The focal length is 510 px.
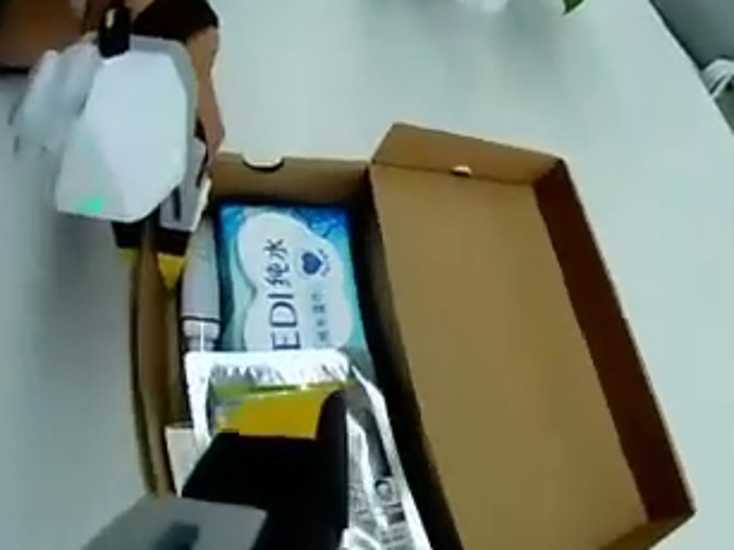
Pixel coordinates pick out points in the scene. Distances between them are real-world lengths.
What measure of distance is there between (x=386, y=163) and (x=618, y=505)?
294 millimetres

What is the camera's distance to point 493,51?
1.980 ft

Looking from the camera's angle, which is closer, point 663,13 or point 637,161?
point 637,161

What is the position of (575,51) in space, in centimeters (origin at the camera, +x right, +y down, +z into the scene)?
(30.5, -33.9, 66.4)

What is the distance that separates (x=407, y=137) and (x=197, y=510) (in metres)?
0.297

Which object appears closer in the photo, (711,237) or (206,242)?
(206,242)

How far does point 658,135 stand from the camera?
0.634m

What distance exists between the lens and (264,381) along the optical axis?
29.5 centimetres

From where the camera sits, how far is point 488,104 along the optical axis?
1.821ft

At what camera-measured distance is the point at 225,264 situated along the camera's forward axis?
338 mm

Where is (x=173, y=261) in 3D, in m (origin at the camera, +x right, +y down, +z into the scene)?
(-0.133, -0.003, 0.326)

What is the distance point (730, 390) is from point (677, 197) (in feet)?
0.915

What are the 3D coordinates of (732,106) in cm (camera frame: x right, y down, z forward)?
(208.9, -94.3, 224.6)

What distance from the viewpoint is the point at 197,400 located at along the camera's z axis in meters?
0.277

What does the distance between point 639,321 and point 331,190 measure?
0.341m

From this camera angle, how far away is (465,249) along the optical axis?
1.153 ft

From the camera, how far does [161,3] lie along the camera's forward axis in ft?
0.760

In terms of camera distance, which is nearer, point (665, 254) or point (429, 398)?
point (429, 398)

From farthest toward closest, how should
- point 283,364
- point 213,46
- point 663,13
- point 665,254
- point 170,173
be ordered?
point 663,13 → point 665,254 → point 283,364 → point 213,46 → point 170,173

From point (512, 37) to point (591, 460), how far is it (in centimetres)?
57.0

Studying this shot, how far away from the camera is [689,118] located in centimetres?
68.9

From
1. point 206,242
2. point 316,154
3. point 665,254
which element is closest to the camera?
point 206,242

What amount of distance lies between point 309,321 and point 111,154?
0.537 feet
